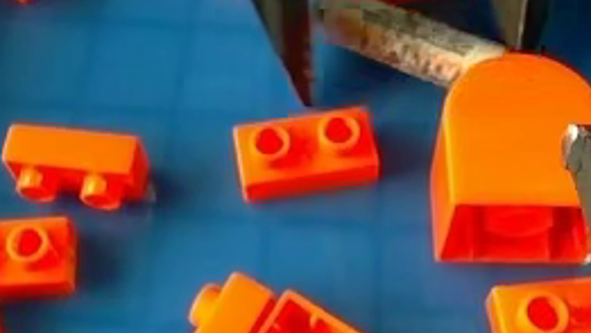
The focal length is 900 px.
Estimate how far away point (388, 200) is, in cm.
19.3
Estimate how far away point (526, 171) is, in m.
0.16
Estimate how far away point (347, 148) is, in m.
0.19
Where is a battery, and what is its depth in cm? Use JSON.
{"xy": [406, 39], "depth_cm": 20.3}
